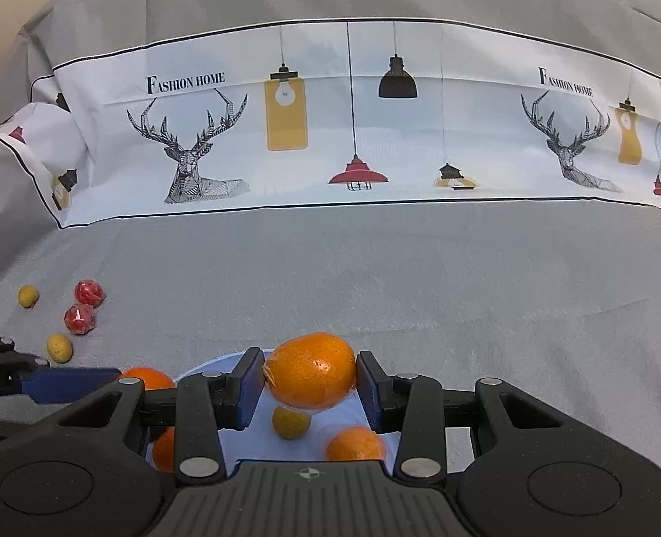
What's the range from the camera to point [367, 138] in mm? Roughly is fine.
approximately 534mm

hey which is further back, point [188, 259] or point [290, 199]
point [290, 199]

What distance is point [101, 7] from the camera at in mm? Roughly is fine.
approximately 427mm

